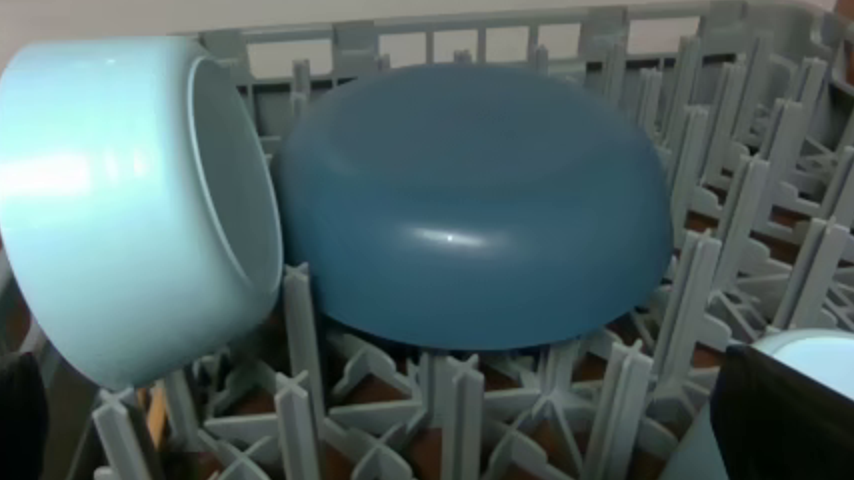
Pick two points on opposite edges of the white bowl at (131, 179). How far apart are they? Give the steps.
True size ≈ 9.8 cm
Opposite edges: (91, 41), (177, 364)
Size in the image = sqrt((177 - 91)^2 + (364 - 41)^2) = 334 px
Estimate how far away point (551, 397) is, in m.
0.279
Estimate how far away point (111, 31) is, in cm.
57.2
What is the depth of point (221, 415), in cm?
28.2
